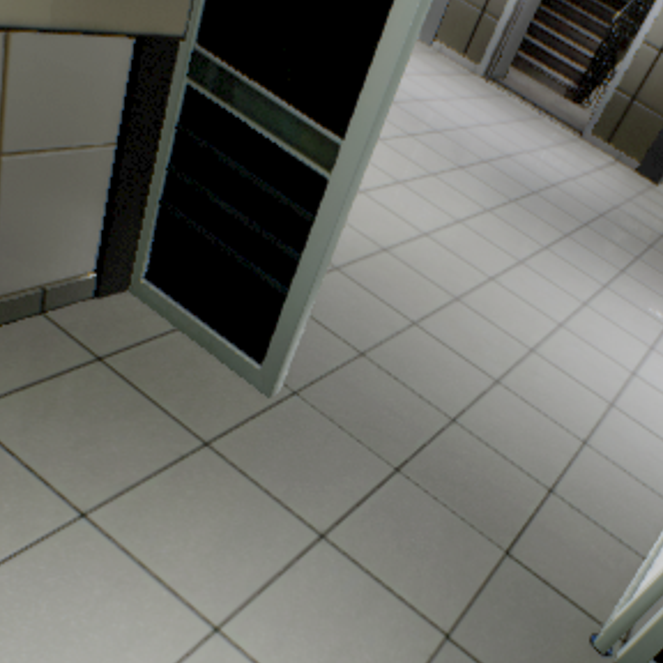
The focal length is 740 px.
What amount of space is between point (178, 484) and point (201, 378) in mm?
546

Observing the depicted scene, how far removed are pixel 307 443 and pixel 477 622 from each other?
869 mm

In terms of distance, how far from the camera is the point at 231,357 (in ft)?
9.27

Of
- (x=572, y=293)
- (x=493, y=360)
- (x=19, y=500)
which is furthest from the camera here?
(x=572, y=293)

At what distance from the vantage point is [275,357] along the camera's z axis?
8.87ft

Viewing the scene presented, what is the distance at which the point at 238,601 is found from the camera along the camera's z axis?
6.53ft

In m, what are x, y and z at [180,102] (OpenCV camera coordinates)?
(-0.49, -0.74, 2.64)

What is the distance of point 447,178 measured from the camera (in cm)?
563

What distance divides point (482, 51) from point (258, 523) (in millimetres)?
7959

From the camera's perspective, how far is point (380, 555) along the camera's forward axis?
230 cm

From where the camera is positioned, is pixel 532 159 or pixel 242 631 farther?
pixel 532 159

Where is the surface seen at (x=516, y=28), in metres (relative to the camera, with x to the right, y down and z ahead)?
(2.21, -3.46, 9.02)

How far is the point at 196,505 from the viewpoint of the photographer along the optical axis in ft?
7.33

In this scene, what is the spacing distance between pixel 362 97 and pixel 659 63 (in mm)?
6942

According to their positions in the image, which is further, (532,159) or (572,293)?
(532,159)

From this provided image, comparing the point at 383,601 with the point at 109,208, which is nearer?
the point at 383,601

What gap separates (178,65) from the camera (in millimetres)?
2579

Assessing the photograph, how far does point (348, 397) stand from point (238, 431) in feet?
1.83

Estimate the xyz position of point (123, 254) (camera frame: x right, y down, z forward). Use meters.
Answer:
(-0.76, -0.26, 2.89)

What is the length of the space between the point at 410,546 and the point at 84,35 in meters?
1.78

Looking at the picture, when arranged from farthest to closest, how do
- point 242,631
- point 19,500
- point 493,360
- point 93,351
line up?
1. point 493,360
2. point 93,351
3. point 19,500
4. point 242,631

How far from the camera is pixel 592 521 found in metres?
2.83

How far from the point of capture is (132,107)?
99.9 inches
